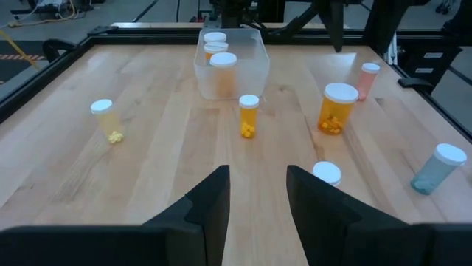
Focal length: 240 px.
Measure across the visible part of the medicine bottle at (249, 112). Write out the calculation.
Physical size ≈ 6.4 cm
Edges: (249, 94), (249, 137)
Size in pixels = 137 - 94 = 43 px
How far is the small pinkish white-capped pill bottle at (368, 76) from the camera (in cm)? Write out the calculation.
Physical size ≈ 6.4 cm
Edges: (361, 100), (372, 63)
Size in pixels = sqrt((372 - 361)^2 + (100 - 63)^2) = 39 px
Depth = focal length * physical size / size in pixels = 240 * 6.4 / 39 = 39.4 cm
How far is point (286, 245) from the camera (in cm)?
23.5
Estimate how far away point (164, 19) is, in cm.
308.9
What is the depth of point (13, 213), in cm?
26.2
